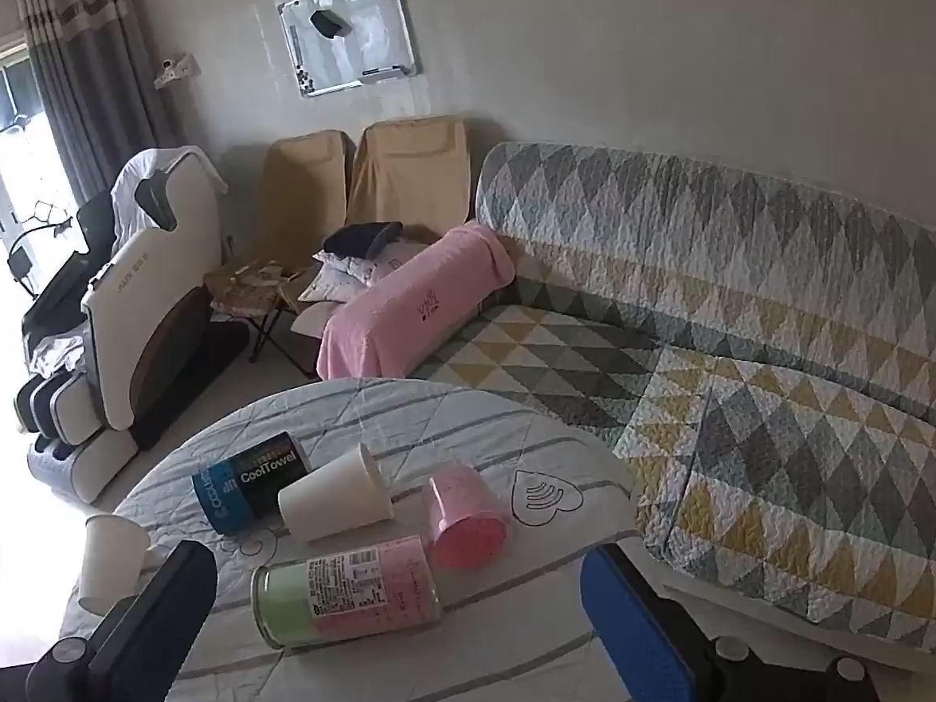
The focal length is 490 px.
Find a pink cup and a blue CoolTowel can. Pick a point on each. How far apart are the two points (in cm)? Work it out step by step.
Pink cup: pixel (466, 517), depth ≈ 35.1 cm
Blue CoolTowel can: pixel (248, 482), depth ≈ 43.9 cm
Offset in the image plane ≈ 18.7 cm
Depth offset = 43.9 - 35.1 = 8.8 cm
Total distance = √(offset in the image plane² + depth offset²) = √(18.7² + 8.8²) = 20.7 cm
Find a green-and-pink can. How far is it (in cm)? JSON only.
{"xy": [347, 590], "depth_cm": 32.2}
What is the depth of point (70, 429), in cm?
151.7
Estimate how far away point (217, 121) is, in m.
2.075
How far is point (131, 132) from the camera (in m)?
2.085
